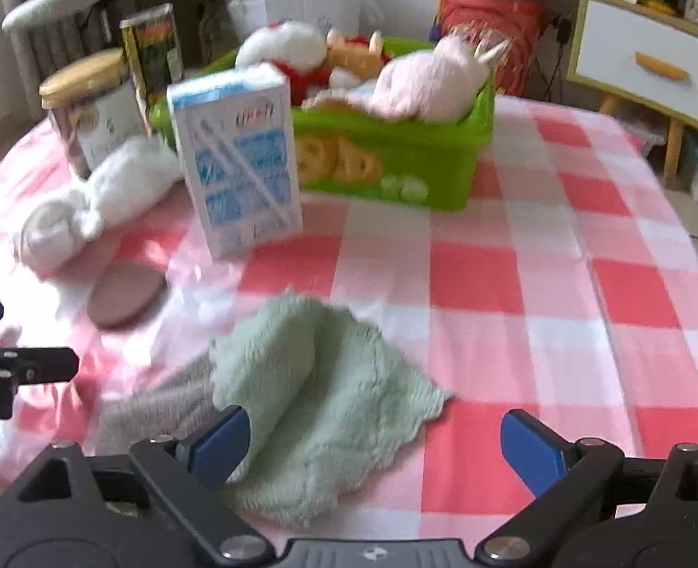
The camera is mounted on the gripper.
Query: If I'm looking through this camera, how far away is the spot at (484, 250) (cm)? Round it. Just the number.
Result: 27
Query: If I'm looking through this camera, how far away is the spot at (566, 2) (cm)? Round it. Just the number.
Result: 86
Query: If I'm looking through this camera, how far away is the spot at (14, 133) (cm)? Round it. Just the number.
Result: 127
